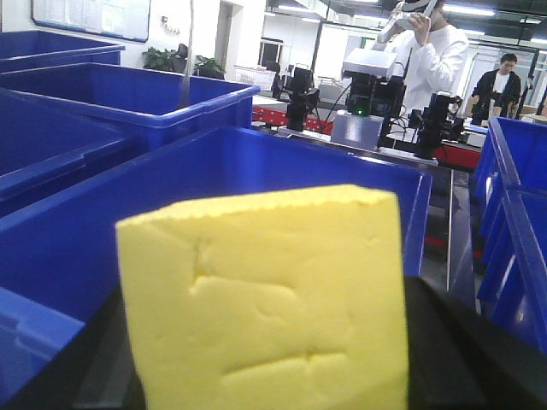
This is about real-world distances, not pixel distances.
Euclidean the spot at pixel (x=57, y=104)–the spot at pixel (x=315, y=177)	17 inches.
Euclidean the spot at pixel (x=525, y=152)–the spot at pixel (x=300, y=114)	29 inches.
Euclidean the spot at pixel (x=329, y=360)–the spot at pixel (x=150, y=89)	40 inches.
